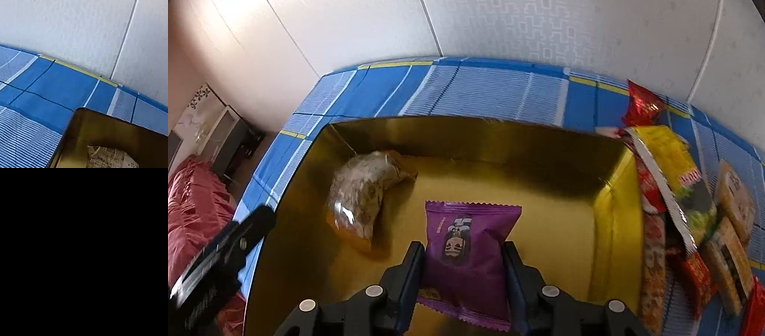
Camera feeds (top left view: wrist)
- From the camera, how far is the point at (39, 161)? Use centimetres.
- 20.3 centimetres
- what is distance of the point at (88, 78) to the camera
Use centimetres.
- 37.3 centimetres
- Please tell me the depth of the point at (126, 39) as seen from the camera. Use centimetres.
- 37.2 centimetres
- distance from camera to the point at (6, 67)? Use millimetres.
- 348 millimetres
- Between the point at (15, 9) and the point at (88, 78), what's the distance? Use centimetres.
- 22.6 centimetres
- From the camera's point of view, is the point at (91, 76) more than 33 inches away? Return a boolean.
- false
